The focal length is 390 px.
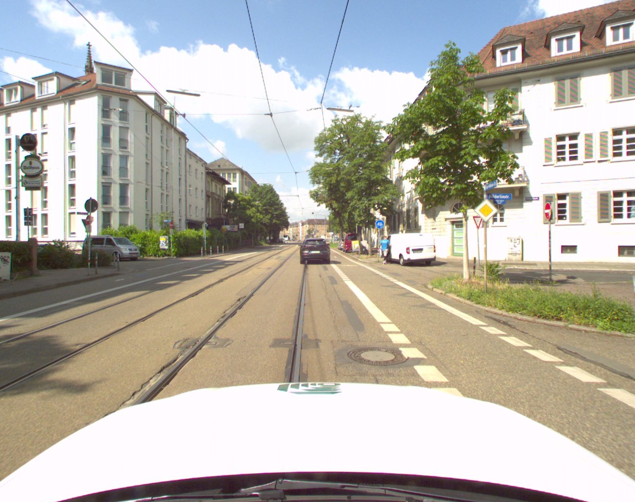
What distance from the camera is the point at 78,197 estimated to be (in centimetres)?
3566

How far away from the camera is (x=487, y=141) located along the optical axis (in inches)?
467

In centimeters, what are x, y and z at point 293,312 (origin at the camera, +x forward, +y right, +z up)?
(791, -51, -123)

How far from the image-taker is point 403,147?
1313 centimetres

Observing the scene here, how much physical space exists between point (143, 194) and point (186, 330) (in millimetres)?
36708

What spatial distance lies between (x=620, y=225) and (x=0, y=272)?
28415 millimetres

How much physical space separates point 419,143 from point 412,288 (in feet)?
14.2

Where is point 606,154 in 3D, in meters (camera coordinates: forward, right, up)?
(21.31, 15.49, 5.18)

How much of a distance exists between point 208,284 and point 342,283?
14.5 ft

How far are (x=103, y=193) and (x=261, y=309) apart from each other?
126 ft

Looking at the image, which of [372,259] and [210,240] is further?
[210,240]

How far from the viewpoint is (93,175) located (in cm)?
3487

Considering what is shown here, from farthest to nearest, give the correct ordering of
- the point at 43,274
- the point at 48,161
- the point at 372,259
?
the point at 48,161 → the point at 372,259 → the point at 43,274

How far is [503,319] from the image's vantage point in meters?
7.54

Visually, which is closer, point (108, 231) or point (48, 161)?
point (108, 231)

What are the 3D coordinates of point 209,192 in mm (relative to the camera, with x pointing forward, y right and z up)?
(66036, -18846, 10004)

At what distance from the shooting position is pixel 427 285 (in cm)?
1271

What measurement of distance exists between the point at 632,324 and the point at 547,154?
1878 cm

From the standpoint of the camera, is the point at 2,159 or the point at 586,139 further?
the point at 2,159

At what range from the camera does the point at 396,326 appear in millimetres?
6716

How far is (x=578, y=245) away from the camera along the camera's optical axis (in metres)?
22.2

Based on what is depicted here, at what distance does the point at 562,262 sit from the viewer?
68.5 ft

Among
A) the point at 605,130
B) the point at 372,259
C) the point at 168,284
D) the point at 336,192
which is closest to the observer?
the point at 168,284
